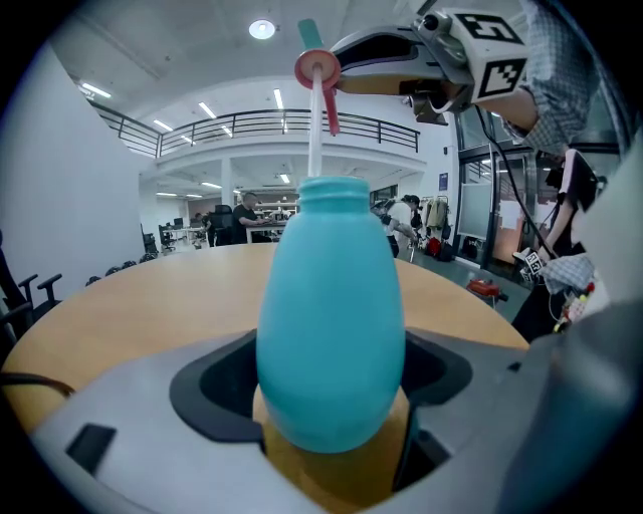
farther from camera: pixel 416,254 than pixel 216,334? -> yes
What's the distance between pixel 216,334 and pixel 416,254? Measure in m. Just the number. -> 4.11
